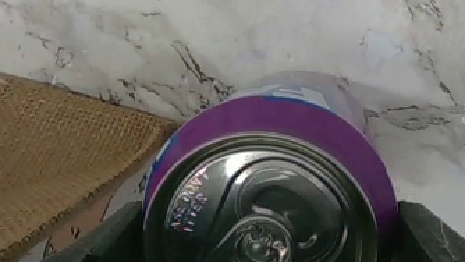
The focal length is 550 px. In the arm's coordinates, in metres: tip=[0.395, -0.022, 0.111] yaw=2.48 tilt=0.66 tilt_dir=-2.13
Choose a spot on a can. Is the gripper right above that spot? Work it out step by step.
Can: pixel (270, 197)
Going straight down, the gripper lands at: (274, 212)
Offset right in the image ≈ 0.001 m
Offset up in the image ≈ 0.011 m
Image right, in the arm's axes = (cos(yaw), sin(yaw)) = (cos(2.48), sin(2.48)) = (-0.789, 0.614)
Image up, in the arm's axes = (-sin(yaw), cos(yaw)) = (-0.614, -0.789)
Move = offset right × image right + offset up × image up = 0.001 × (-0.789, 0.614) + 0.011 × (-0.614, -0.789) = (-0.008, -0.008) m
New position = tip + move = (0.395, -0.022) + (-0.008, -0.008) = (0.387, -0.030) m
Distance to move = √((-0.008)² + (-0.008)²) = 0.011 m
Lined up (within 0.02 m)? 0.011 < 0.02, so yes
